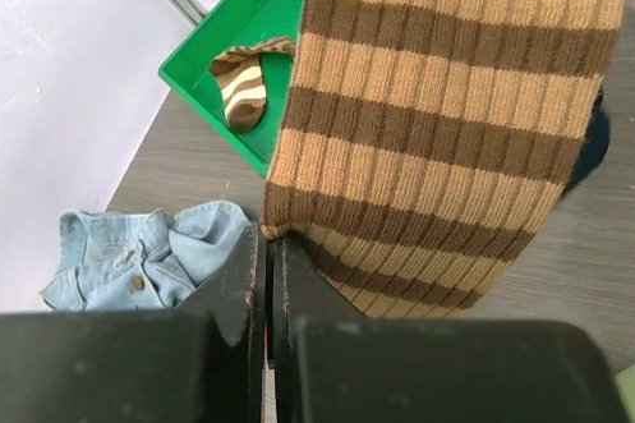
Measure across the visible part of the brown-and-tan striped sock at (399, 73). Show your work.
Real size ≈ 6.8 cm
Edge pixels: (297, 52), (589, 113)
Size in the image = √((589 - 297)² + (113 - 52)²) = 298 px
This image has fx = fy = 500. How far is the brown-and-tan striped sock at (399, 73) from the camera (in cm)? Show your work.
Depth = focal length · real size / size in the image = 500 · 6.8 / 298 = 11.4 cm
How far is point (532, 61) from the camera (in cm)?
11.2
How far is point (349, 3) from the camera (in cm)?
11.9
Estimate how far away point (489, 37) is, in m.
0.113
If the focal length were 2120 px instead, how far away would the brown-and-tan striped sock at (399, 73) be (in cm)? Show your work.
Depth = focal length · real size / size in the image = 2120 · 6.8 / 298 = 48.4 cm
